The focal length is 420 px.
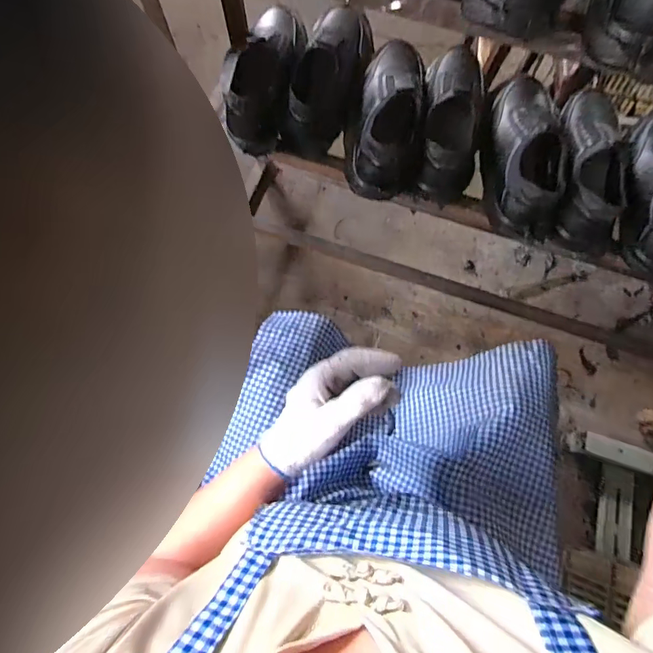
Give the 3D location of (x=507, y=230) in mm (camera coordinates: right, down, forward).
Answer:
(284, -151, 656)

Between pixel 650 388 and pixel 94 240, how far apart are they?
4.339ft

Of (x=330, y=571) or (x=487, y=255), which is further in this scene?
(x=487, y=255)

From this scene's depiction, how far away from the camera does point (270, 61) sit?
2.177ft

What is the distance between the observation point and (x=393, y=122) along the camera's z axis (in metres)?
0.628

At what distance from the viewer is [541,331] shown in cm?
116.6

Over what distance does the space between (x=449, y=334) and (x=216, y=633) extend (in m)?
1.023

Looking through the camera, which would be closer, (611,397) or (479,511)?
(479,511)

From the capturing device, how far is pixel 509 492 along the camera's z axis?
0.551m

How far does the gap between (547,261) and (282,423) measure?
1.146 m

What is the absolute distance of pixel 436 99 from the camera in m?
0.645

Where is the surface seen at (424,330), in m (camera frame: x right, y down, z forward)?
(0.275, 0.010, 1.168)

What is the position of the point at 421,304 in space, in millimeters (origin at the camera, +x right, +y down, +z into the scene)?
(268, -62, 1179)

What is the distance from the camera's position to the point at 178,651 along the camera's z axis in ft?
0.794

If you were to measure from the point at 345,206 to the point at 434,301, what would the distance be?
407 mm

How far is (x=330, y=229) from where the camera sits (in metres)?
1.306

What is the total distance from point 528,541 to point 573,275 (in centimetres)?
96.5

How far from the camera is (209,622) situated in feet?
0.859

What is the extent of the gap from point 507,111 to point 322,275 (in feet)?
2.078

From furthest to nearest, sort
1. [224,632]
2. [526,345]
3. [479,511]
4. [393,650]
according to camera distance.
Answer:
[526,345], [479,511], [224,632], [393,650]

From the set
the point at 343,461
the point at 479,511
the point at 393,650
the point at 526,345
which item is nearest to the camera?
the point at 393,650

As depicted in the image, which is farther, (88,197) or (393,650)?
(88,197)

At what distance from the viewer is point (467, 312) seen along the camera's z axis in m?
1.205
